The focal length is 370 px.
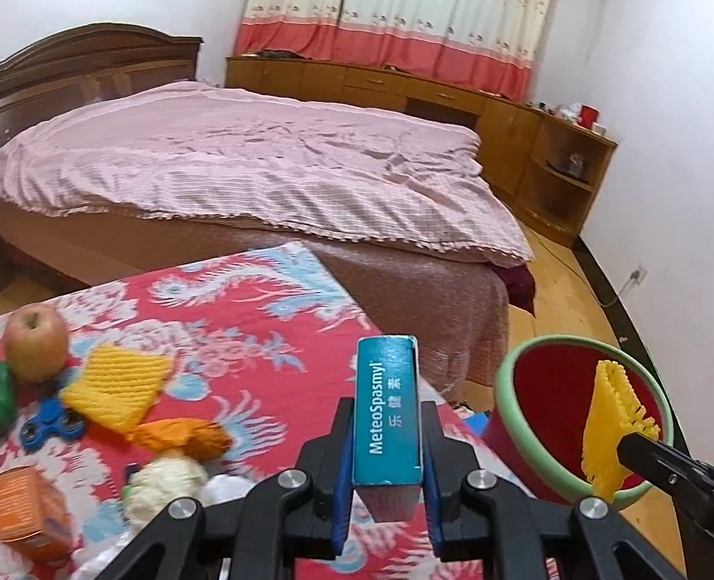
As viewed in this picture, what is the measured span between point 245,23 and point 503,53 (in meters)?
2.289

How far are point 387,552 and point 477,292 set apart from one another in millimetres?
594

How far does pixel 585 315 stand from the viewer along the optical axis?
151.4cm

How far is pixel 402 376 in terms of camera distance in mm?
107

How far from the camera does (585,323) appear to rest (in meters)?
1.453

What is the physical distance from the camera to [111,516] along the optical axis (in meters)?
0.169

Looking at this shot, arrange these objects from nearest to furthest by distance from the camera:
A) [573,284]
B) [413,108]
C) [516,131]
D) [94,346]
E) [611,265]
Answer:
[94,346] → [611,265] → [573,284] → [516,131] → [413,108]

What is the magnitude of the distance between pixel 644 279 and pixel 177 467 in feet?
5.877

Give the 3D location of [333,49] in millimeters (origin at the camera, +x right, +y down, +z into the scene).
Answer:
(-257, -2111, 2715)

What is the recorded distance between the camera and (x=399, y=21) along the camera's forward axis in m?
2.535

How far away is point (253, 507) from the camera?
0.066m

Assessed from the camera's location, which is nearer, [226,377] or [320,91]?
[226,377]

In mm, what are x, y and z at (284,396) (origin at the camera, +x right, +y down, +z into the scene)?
(-59, 85, 282)

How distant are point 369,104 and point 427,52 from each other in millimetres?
718

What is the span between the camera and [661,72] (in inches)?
46.96

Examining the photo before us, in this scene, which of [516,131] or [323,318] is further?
[516,131]

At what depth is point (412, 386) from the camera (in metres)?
0.104

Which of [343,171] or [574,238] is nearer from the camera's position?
[343,171]

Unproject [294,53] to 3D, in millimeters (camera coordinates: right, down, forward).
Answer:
(-586, -2056, 2672)

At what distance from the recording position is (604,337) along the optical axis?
1388 millimetres

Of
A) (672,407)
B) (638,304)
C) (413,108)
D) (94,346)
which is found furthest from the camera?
(413,108)

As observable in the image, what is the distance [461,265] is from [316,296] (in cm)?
40.5

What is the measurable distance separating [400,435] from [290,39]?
3.457 metres
